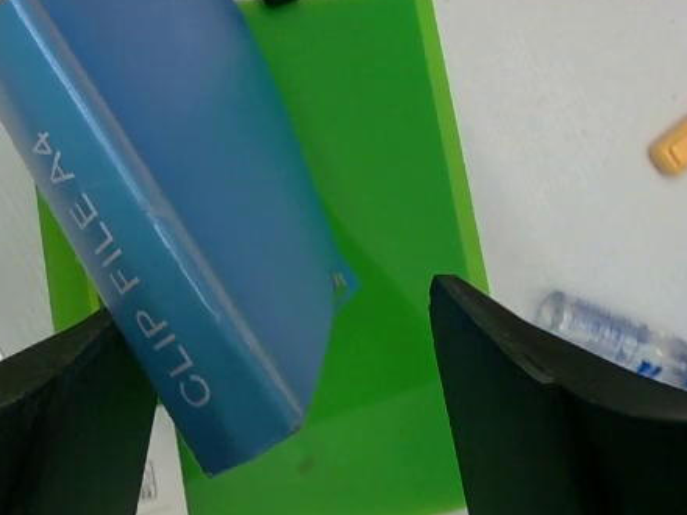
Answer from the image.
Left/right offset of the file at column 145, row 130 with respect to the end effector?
Approximately 3 cm to the left.
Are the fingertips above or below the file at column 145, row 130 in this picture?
The fingertips appear below the file at column 145, row 130 in the picture.
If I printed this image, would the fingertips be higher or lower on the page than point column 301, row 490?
The fingertips are higher in the image.
